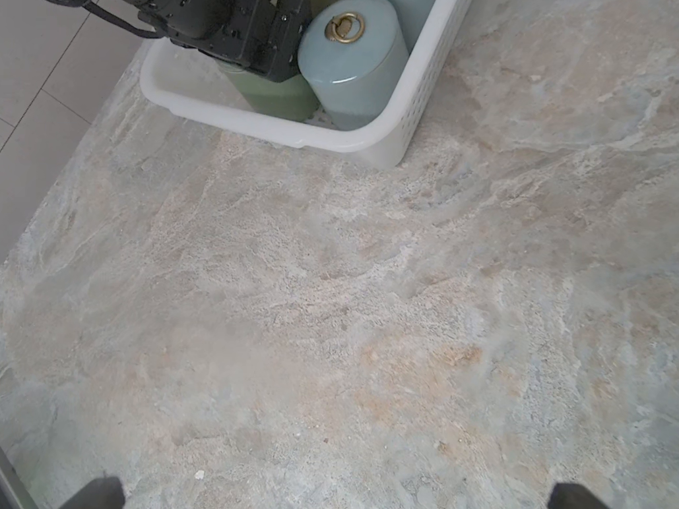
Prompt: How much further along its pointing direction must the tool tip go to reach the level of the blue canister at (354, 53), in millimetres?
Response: 291 mm.

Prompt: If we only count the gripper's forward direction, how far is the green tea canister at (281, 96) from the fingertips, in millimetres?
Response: About 353 mm, forward only.

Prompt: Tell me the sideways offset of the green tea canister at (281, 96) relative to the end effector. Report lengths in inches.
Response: Something like 2.0 in to the left.

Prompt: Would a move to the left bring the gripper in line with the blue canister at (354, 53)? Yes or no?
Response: no

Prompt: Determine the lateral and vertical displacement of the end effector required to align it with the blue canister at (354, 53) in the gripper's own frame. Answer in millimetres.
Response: It's 12 mm to the right and 58 mm up in the gripper's frame.

